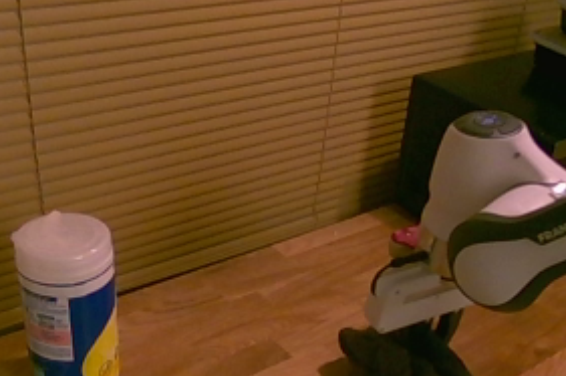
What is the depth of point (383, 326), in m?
0.920
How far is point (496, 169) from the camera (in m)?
0.795
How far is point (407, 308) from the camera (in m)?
0.918
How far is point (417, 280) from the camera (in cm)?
89.3
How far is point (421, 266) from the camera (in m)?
0.903
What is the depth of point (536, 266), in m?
0.707
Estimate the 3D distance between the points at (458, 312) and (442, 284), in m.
0.076
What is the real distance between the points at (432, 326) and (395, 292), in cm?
11.2
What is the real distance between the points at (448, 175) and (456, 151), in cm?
2.8
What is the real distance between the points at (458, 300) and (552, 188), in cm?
21.5
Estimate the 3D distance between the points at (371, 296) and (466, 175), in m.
0.186
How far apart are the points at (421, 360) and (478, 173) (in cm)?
30.1
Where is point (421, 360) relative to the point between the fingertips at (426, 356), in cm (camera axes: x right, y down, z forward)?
-0.9, 0.3, -2.1
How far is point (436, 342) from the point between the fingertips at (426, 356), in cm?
2.7
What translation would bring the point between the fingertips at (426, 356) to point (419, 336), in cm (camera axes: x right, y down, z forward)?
-1.6, -2.9, -4.8
